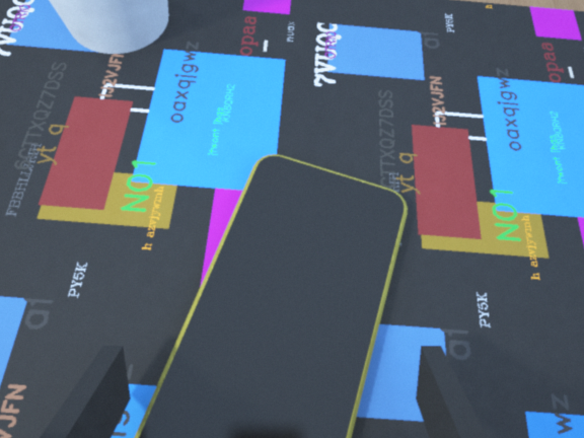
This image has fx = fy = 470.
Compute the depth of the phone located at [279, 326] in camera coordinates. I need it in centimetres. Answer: Around 18.9 cm.
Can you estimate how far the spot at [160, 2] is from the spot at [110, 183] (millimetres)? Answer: Around 104 mm.
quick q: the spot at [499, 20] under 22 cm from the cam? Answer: No
